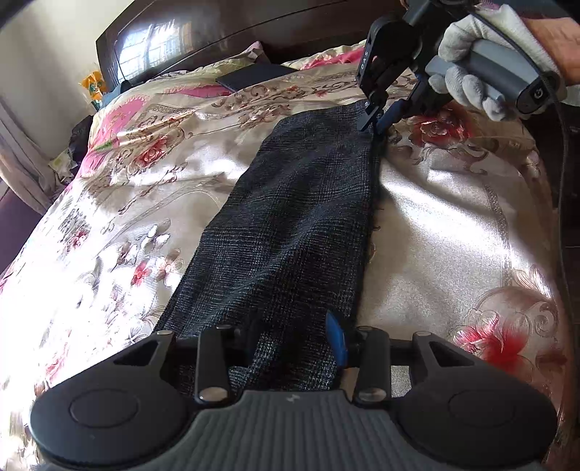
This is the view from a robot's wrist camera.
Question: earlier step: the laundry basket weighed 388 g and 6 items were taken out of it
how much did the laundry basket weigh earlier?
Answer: 388 g

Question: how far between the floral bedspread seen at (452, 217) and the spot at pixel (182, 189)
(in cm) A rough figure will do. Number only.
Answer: 35

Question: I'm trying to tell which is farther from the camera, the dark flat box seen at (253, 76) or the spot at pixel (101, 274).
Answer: dark flat box seen at (253, 76)

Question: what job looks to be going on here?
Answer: folding or straightening a dark cloth item

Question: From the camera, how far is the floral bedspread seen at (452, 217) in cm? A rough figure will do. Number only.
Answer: 17

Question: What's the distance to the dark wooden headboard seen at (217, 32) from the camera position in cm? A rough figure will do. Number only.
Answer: 71

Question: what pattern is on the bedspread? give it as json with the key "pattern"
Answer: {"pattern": "floral"}

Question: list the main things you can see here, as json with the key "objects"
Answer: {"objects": ["bed", "bedspread", "dark cloth", "headboard", "black gripper", "gloved hand", "dark flat object", "curtain"]}

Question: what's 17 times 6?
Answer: 102

